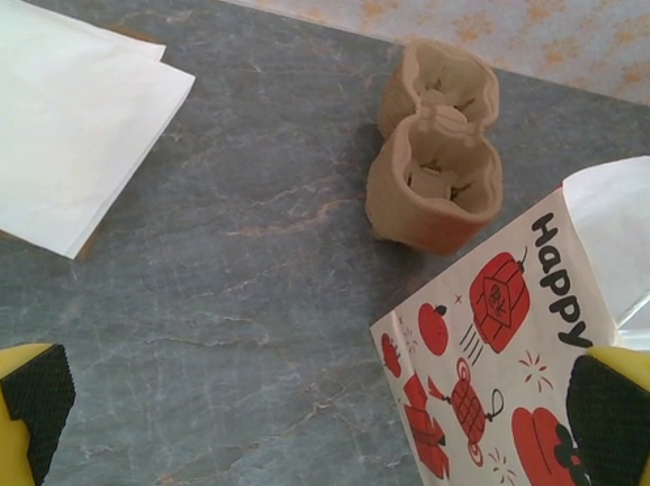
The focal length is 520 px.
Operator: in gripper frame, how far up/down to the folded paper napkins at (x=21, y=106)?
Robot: The up/down move of the end effector in its own frame that lines it up with the folded paper napkins at (x=21, y=106) is 5.5 cm down.
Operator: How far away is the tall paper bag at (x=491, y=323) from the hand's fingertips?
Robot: The gap from the gripper tips to the tall paper bag is around 23.5 cm.
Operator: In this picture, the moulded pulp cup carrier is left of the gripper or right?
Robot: In this image, the moulded pulp cup carrier sits on the gripper's right.
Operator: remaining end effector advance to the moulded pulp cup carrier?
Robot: Moving straight along its axis, the tool tip reaches the level of the moulded pulp cup carrier after 38.3 cm.
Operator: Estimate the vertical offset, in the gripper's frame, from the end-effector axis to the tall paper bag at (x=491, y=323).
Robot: The up/down offset of the tall paper bag at (x=491, y=323) from the tool axis, in the gripper frame, is 13.4 cm down.
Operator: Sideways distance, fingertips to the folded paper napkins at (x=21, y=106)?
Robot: With respect to the gripper tips, the lateral displacement of the folded paper napkins is 24.4 cm left.
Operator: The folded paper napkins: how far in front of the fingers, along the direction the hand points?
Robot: In the gripper's forward direction, the gap from the tips to the folded paper napkins measures 32.7 cm.
